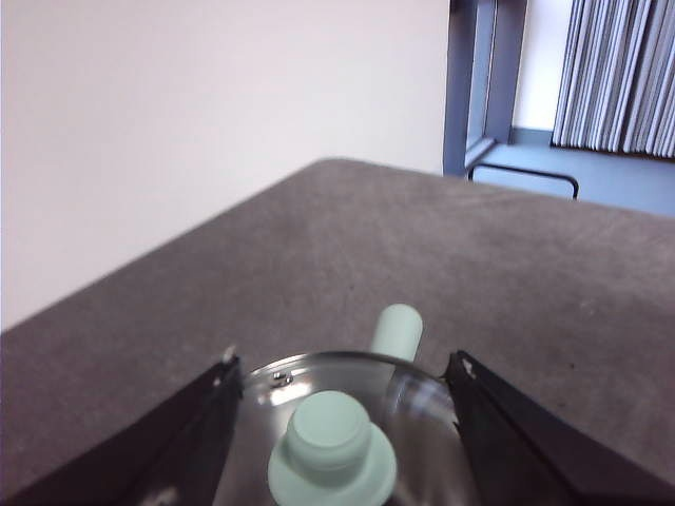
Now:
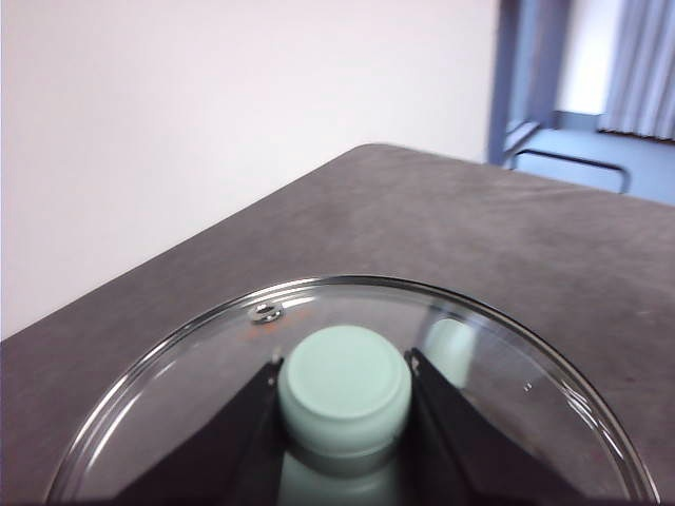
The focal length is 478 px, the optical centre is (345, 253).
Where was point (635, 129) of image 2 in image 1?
[583, 143]
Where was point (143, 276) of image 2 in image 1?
[98, 294]
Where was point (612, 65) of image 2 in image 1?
[560, 83]
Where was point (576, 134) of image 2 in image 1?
[531, 148]
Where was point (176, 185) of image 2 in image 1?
[131, 201]
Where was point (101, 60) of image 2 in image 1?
[50, 79]
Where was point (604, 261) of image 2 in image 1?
[548, 259]
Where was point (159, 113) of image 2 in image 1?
[111, 130]
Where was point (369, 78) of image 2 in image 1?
[323, 96]
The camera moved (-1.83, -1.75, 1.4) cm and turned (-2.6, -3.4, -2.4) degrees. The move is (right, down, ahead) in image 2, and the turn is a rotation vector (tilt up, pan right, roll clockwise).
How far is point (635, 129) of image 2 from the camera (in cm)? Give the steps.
Match in image 1: (583, 143)
Lens distortion: small
With the camera's turn undone = (583, 143) rotated by (2.6, 3.4, 2.4) degrees = (628, 127)
Disparity in x = 628 - 635 = -7 px, too small to triangulate
Estimated depth: about 295.8 cm
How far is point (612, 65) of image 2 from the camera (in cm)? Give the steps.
Match in image 1: (560, 83)
Lens distortion: small
With the camera's turn undone = (560, 83) rotated by (2.6, 3.4, 2.4) degrees = (607, 63)
Disparity in x = 607 - 612 = -5 px, too small to triangulate
Estimated depth: about 289.2 cm
